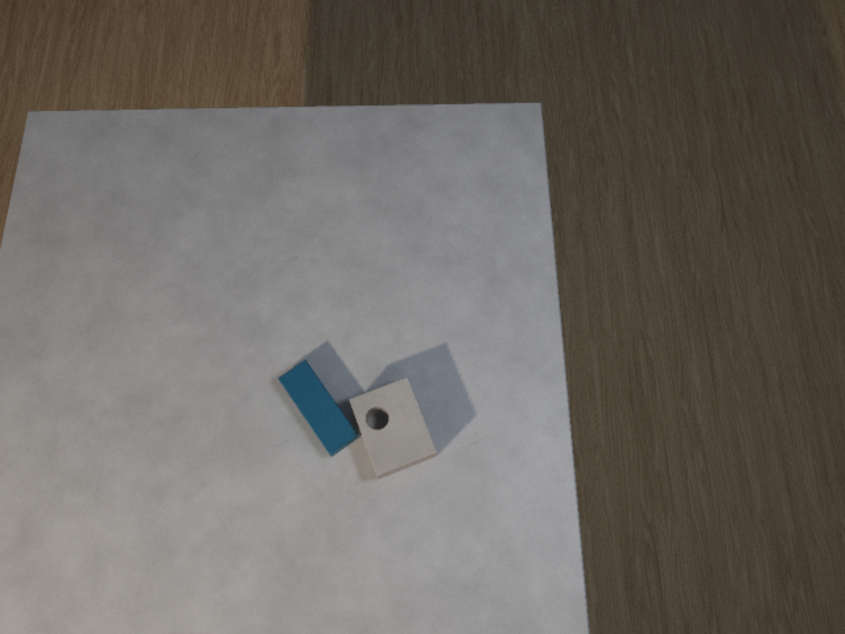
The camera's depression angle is 71°.
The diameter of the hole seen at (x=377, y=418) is 2.7 centimeters.
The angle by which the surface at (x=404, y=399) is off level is 0°.
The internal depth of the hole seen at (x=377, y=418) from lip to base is 3.4 centimeters.
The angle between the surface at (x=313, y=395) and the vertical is 90°.
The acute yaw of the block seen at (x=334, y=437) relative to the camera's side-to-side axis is 54°.
